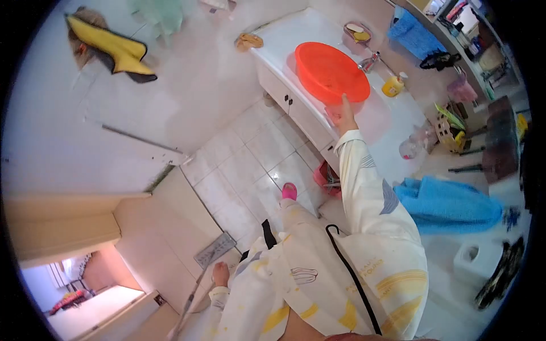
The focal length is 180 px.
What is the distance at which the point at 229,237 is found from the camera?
1295 mm

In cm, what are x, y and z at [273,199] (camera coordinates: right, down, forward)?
(2.8, 24.4, 135.8)

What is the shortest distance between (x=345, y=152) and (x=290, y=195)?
98.0 cm

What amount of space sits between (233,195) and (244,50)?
1.068m

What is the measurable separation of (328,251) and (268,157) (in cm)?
118.4

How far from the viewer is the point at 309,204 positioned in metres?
1.354

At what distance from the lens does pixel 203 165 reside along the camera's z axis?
4.679 feet

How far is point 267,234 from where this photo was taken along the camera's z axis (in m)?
0.538

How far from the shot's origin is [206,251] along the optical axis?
50.04 inches

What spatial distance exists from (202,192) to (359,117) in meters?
1.315

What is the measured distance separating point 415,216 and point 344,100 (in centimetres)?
41.1

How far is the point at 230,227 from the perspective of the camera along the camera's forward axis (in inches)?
53.44

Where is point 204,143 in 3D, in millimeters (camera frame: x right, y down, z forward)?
(-561, -217, 1425)

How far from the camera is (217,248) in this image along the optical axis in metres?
1.268

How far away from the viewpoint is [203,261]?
1269 millimetres

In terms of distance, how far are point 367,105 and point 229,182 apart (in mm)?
1142

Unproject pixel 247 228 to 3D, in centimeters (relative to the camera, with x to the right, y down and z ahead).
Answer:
(-18.0, 47.9, 132.1)

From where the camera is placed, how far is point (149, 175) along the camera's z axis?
1.273m
